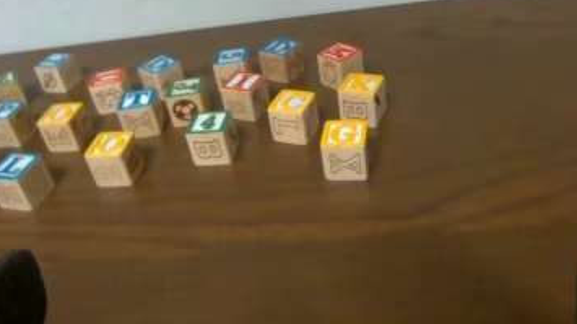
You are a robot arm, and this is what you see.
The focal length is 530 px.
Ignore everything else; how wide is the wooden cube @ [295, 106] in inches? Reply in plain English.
Looks like 1.5 inches.

